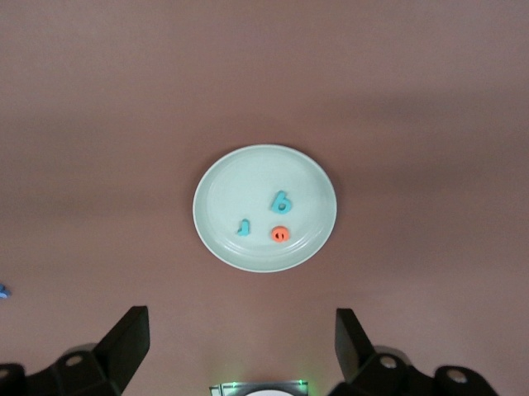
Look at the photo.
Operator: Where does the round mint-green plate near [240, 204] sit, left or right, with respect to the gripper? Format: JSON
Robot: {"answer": "left"}
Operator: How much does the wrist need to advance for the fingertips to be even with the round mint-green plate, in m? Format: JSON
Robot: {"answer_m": 0.297}
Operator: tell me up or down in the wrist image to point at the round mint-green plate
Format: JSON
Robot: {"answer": "up"}
